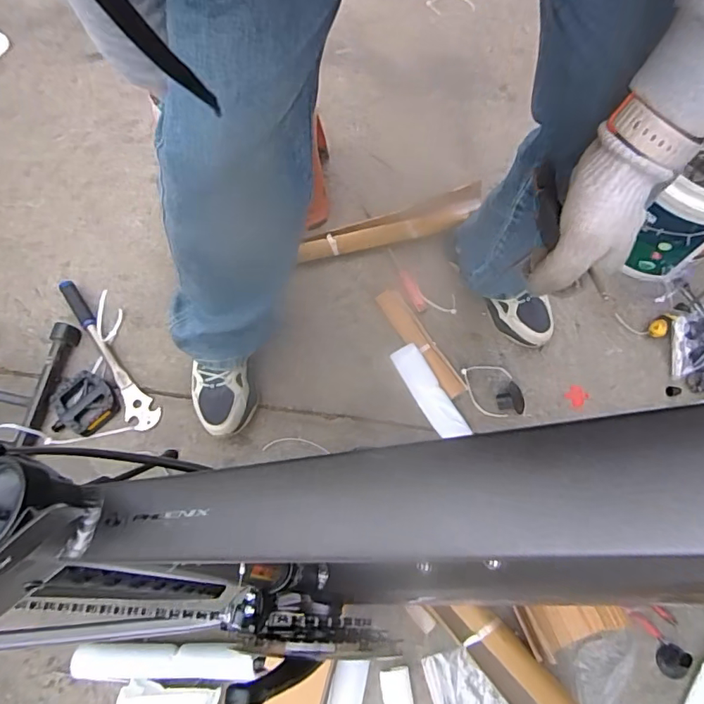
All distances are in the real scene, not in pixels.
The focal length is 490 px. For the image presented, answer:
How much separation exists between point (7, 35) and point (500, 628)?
1761 millimetres

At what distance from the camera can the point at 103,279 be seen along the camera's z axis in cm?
100.3

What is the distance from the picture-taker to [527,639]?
71.4 centimetres

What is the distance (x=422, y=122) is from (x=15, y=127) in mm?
988

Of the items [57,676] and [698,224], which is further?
[698,224]

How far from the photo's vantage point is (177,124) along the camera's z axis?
44.1 centimetres

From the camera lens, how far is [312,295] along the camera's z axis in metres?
1.001

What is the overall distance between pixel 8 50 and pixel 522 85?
4.282 ft

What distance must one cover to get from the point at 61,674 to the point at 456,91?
1.433 meters

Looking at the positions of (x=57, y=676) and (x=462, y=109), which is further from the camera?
(x=462, y=109)

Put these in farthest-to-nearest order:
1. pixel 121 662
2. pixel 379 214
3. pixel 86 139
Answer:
pixel 86 139 → pixel 379 214 → pixel 121 662

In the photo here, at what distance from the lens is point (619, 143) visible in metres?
0.370

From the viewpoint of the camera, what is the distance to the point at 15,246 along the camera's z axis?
3.430 ft

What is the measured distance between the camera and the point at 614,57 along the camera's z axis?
0.451m

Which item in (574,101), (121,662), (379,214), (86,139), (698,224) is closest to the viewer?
(574,101)

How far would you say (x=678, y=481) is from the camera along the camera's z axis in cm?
13.2

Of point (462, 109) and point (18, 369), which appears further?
point (462, 109)

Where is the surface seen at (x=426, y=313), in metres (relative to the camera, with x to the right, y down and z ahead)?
(0.148, -0.077, 0.980)

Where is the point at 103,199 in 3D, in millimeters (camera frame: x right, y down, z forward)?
(-559, -344, 1106)

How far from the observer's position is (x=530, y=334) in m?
0.911

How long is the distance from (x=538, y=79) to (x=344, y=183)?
0.584 m

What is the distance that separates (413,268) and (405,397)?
0.279m

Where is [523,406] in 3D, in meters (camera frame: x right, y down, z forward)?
(0.312, 0.099, 0.892)
